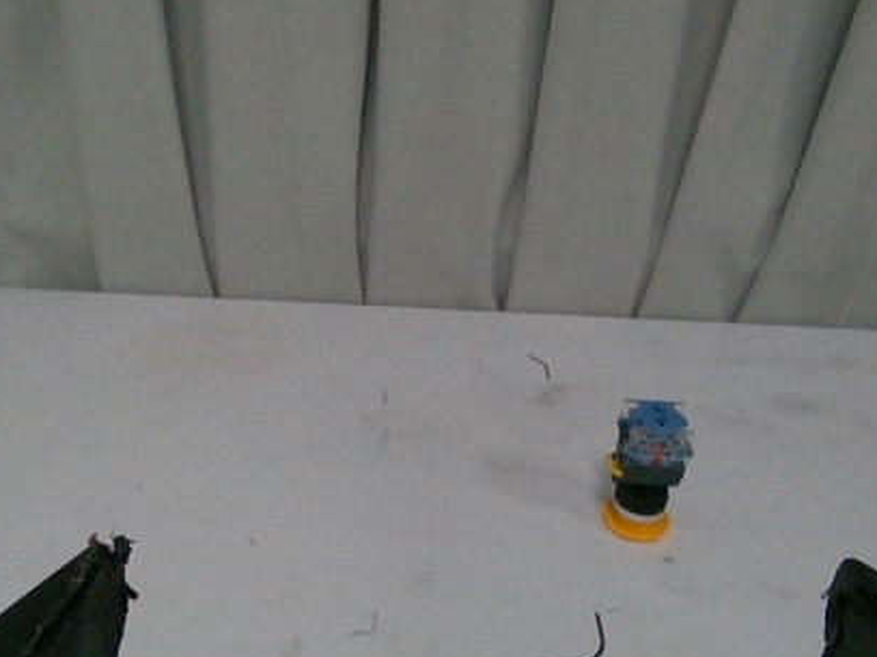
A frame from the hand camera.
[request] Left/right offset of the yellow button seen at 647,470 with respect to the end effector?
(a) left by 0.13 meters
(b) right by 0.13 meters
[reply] b
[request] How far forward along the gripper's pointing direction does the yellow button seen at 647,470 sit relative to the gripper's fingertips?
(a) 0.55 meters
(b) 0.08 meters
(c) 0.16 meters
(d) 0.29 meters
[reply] d
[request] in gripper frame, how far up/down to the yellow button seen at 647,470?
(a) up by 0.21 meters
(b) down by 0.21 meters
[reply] b
